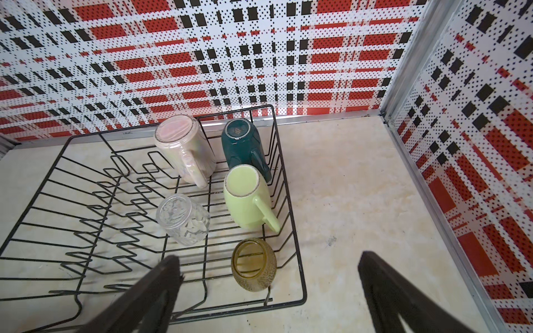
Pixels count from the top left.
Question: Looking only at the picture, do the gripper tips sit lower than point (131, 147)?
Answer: Yes

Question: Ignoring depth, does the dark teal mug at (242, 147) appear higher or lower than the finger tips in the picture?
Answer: Higher

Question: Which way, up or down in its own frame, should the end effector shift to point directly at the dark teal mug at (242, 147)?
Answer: down

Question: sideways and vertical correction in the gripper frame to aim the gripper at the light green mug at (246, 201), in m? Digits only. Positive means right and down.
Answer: (-0.033, 0.091)

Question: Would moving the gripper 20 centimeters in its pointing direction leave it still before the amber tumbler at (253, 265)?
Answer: No

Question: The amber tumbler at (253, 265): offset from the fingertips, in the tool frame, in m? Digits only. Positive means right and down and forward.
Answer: (-0.022, 0.160, 0.118)

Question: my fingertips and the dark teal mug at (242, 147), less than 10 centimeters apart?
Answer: No

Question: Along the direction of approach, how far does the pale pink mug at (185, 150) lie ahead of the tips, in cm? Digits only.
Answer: 25.3

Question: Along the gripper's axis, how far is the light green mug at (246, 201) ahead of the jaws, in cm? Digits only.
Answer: 16.9

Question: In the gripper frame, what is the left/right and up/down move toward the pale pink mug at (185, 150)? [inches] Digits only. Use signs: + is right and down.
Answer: (-5.9, 1.8)

